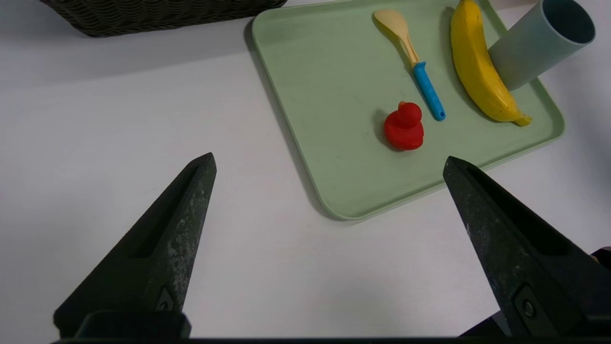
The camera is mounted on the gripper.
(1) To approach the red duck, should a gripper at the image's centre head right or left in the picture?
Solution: right
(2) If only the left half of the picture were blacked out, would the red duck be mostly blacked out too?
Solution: no
